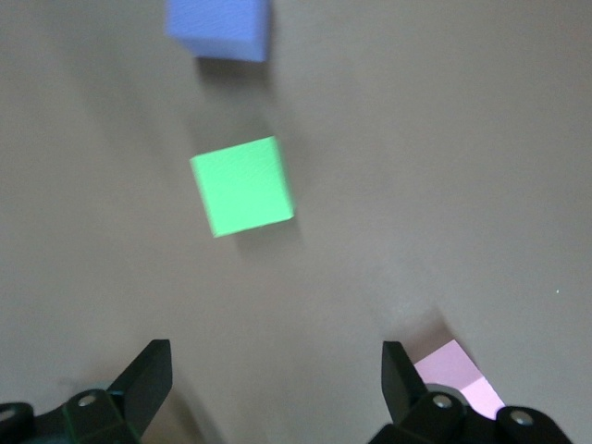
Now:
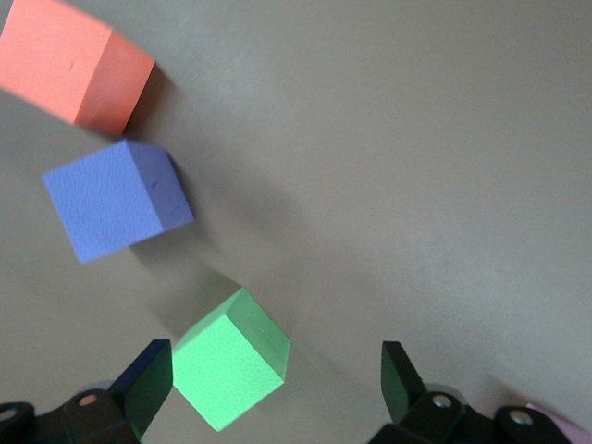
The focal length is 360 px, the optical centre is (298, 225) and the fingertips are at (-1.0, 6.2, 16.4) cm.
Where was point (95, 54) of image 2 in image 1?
out of view
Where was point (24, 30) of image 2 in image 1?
out of view
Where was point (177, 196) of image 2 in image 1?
[260, 36]
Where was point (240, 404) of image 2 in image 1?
[246, 220]
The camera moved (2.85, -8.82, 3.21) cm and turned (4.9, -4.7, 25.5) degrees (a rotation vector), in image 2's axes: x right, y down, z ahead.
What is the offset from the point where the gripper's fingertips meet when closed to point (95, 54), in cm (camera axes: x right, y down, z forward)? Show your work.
In image 1: out of view, so can't triangulate
Depth ~ 21.3 cm
Right of the camera ~ -12.2 cm
Down from the camera ~ -10.3 cm
Offset = (right, down, depth) - fingertips = (-12.2, -10.3, 21.3) - (-1.0, 6.2, 16.4) = (-11.2, -16.5, 4.9) cm
Between the fingers? no
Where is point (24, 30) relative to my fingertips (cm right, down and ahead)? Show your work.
In image 1: out of view, so can't triangulate
Depth ~ 21.2 cm
Right of the camera ~ -16.3 cm
Down from the camera ~ -11.6 cm
Offset = (right, down, depth) - fingertips = (-16.3, -11.6, 21.2) - (-1.0, 6.2, 16.4) = (-15.3, -17.8, 4.8) cm
Between the fingers? no
